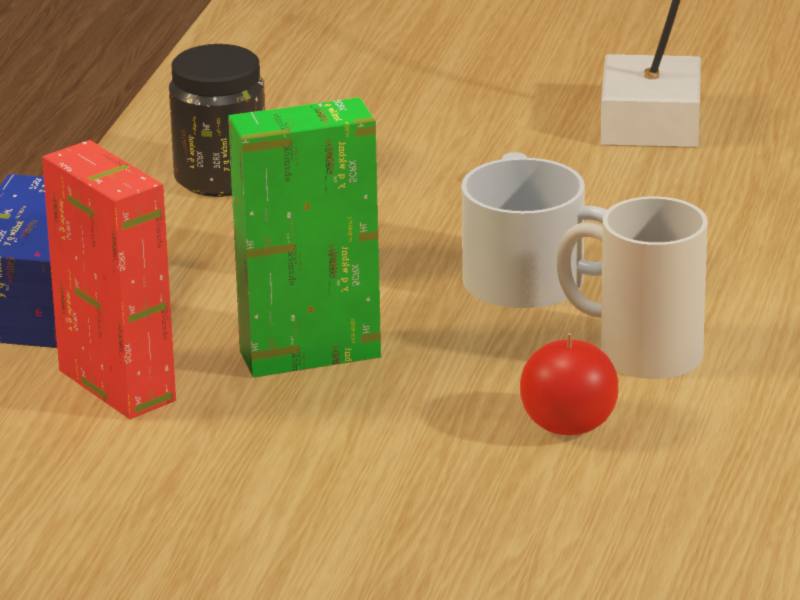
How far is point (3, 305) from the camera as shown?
223.0cm

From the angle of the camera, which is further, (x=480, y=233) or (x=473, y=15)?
(x=473, y=15)

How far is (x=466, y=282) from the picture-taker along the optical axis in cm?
230.0

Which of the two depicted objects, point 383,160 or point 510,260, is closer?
point 510,260

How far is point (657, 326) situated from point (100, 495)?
1.287 ft

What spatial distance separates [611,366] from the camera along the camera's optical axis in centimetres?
211.1

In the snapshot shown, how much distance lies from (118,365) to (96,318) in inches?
1.36

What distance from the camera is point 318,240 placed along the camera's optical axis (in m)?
2.162

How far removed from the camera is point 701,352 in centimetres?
220.4

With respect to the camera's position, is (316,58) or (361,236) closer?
(361,236)

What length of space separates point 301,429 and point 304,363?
0.078 m

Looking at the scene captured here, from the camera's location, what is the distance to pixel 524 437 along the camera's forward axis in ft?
6.970

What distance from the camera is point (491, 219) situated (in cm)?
225.1

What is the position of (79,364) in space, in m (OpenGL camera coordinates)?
(-0.216, -0.044, -2.183)

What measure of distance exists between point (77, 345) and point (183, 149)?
0.289m

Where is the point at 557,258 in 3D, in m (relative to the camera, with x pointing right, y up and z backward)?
(0.108, 0.028, -2.215)

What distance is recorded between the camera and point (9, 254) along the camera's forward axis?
7.264ft
